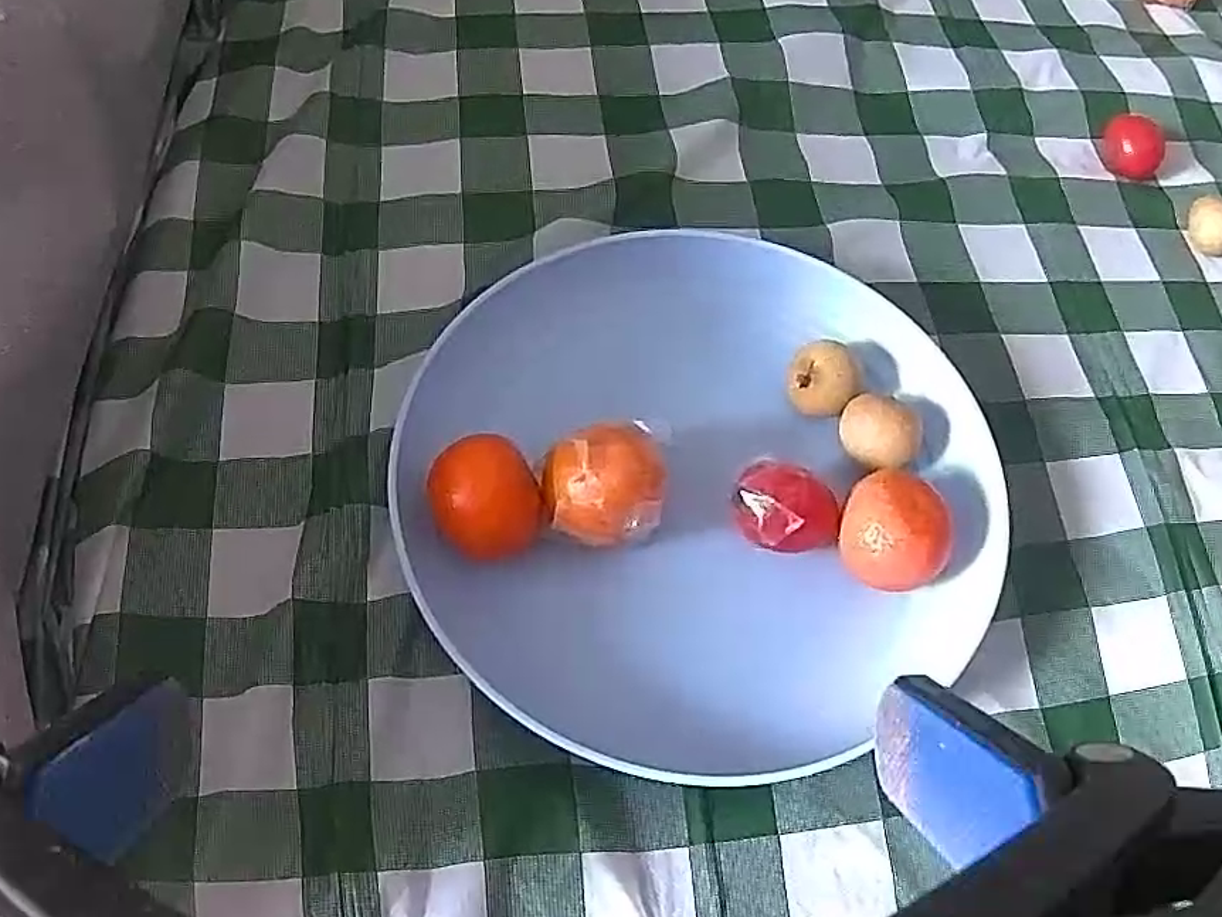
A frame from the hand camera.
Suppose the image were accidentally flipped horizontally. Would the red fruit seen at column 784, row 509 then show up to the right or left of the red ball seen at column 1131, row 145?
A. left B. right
B.

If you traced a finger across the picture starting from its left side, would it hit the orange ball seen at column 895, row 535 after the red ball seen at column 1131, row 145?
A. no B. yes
A.

